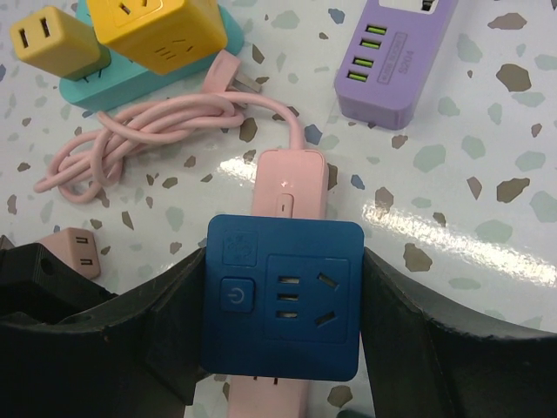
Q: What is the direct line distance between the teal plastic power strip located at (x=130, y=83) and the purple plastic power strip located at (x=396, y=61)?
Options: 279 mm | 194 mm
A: 194 mm
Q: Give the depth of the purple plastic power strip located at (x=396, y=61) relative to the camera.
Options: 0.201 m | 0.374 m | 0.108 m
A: 0.201 m
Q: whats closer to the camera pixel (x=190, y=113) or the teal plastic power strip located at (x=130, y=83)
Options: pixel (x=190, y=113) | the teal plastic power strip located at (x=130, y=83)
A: pixel (x=190, y=113)
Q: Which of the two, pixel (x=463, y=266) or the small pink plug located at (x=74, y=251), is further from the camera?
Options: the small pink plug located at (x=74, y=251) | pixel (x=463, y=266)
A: the small pink plug located at (x=74, y=251)
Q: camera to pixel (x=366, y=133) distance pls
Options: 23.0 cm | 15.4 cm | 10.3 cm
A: 23.0 cm
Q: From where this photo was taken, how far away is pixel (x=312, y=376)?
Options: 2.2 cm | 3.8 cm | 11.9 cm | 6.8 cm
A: 11.9 cm
